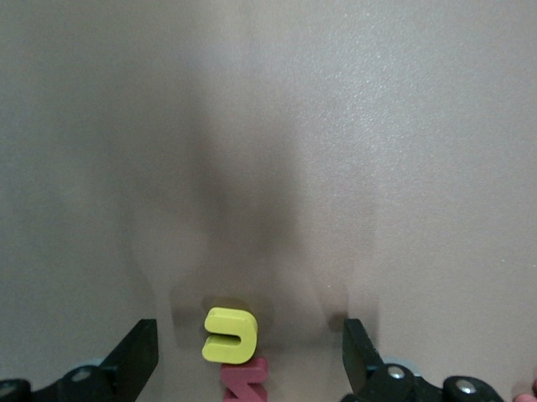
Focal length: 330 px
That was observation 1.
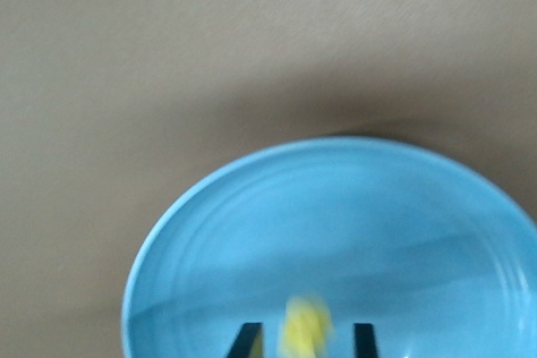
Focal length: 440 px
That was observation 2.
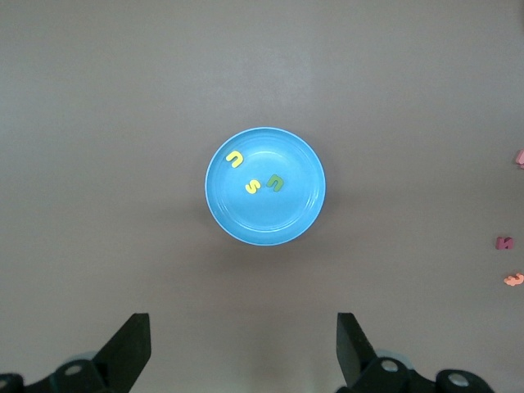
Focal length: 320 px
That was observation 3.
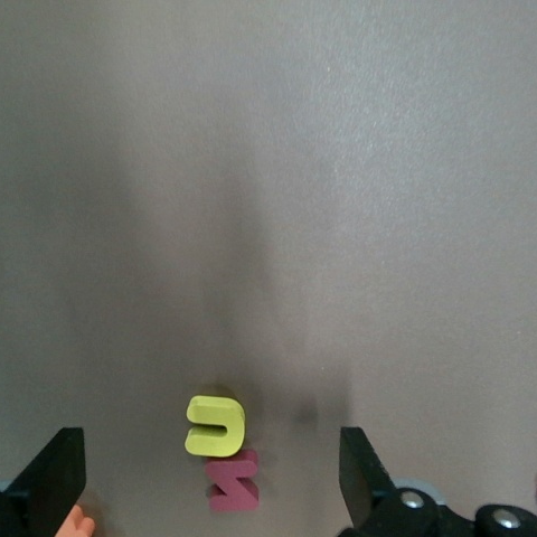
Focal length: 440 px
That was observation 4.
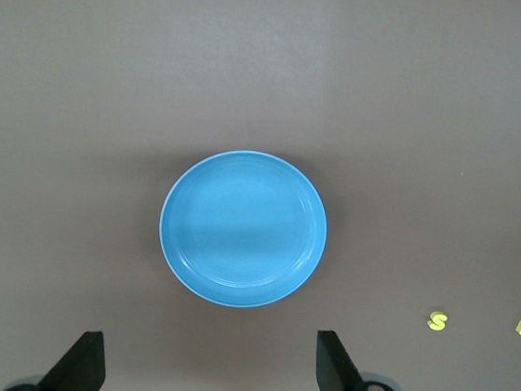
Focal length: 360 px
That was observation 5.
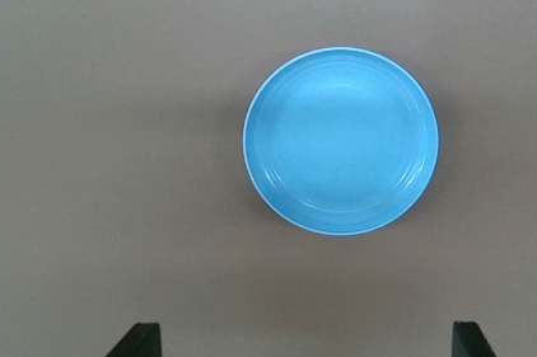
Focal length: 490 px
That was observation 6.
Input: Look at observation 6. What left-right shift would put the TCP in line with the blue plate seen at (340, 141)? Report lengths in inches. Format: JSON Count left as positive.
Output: {"left_in": -0.4}
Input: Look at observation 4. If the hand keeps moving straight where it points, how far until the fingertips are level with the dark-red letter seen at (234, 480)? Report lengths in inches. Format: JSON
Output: {"value_in": 0.7}
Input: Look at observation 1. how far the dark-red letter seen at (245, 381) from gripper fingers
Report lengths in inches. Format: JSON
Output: {"value_in": 1.0}
